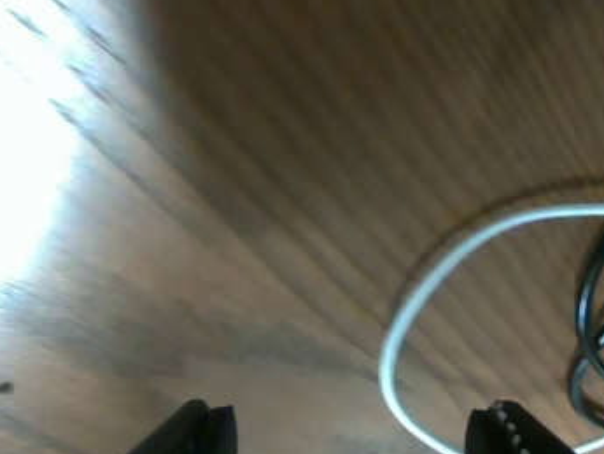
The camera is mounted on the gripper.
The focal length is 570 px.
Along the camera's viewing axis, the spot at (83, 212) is 12.6 cm out.
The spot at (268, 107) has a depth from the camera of 12.0 cm.
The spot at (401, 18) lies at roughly 11.5 cm from the camera.
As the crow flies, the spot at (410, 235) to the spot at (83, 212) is 7.8 cm.
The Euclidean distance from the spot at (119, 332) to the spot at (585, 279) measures 13.8 cm.
